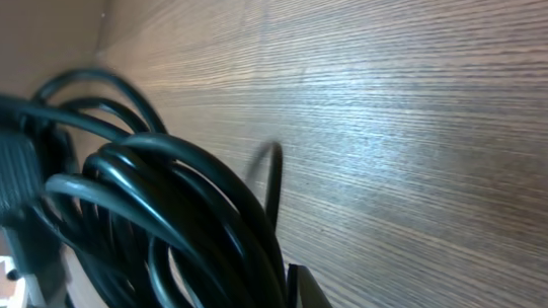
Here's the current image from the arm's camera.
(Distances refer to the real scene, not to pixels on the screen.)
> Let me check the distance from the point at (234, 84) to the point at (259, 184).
0.110 m
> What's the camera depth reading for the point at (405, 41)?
0.195 m
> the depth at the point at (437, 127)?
0.173 m
